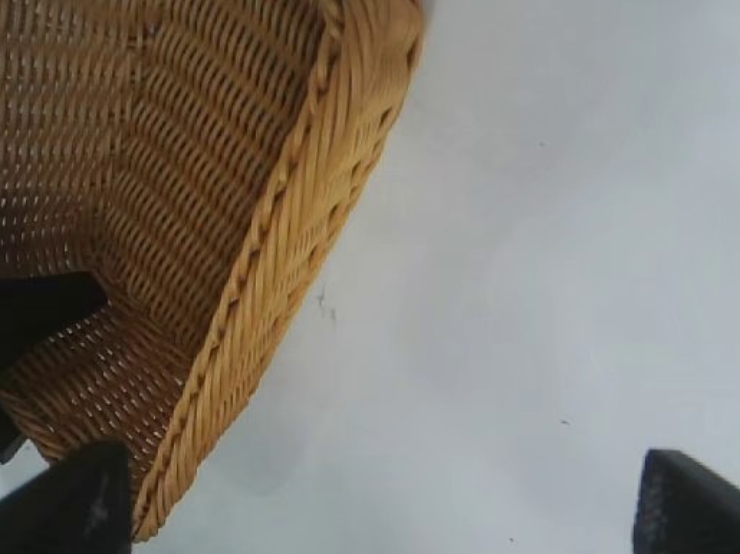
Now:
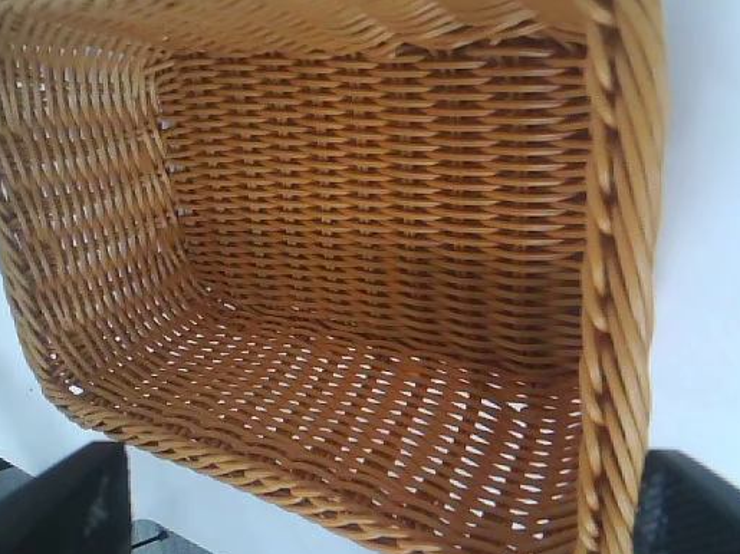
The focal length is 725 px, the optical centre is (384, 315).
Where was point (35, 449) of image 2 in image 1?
hidden
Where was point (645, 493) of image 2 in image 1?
on the gripper
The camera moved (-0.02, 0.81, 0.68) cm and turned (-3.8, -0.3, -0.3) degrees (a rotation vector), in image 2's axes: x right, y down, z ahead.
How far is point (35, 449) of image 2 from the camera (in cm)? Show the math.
Same point in image 1: hidden, so can't triangulate
Depth by eye ~ 58.6 cm
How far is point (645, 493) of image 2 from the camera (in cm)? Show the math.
Same point in image 1: it moves with the camera, so can't triangulate
Depth by eye ~ 11.9 cm
